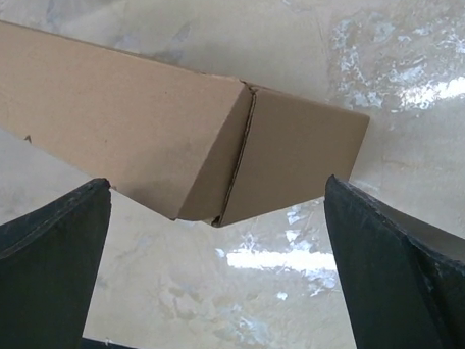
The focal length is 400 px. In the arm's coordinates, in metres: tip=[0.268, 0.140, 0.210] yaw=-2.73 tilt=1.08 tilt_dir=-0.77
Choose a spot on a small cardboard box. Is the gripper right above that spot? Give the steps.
Small cardboard box: at (221, 151)
Spot straight below the gripper: (222, 185)
Error right in the picture ≈ 0.001 m
Error up in the picture ≈ 0.013 m
Picture right, in the arm's axes = (cos(yaw), sin(yaw)) = (cos(-2.73), sin(-2.73)) = (-0.916, -0.400)
Picture up, in the arm's axes = (-sin(yaw), cos(yaw)) = (0.400, -0.916)
Move = error right × picture right + error up × picture up = 0.001 × (-0.916, -0.400) + 0.013 × (0.400, -0.916) = (0.004, -0.012) m
Target = tip + move = (0.268, 0.140) + (0.004, -0.012) = (0.272, 0.128) m
Distance to move = √(0.004² + (-0.012)²) = 0.013 m
Lined up (within 0.02 m)? 0.013 < 0.02, so yes
